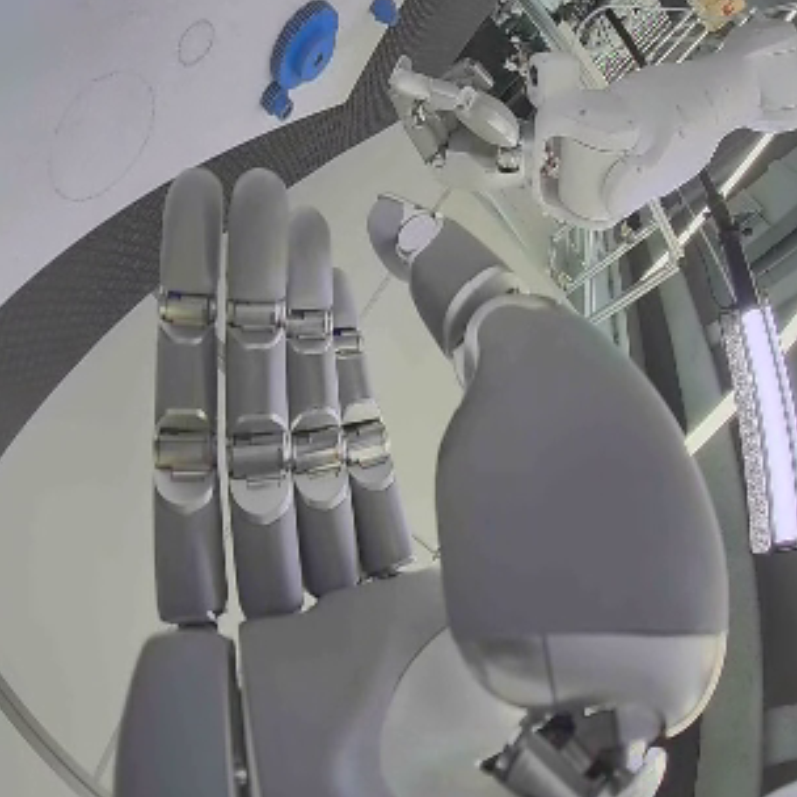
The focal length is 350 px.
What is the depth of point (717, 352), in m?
2.123
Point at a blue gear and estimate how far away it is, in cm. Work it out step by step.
Location: (302, 51)
Edge pixels: (284, 88), (327, 3)
Apparent span = √((327 − 284)² + (88 − 3)²) = 95 px
Actual span ≈ 6.1 cm
Depth = focal length × actual span / apparent span = 350 × 6.1 / 95 = 22.5 cm
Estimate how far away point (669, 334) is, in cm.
271.8
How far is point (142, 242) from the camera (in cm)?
22.5
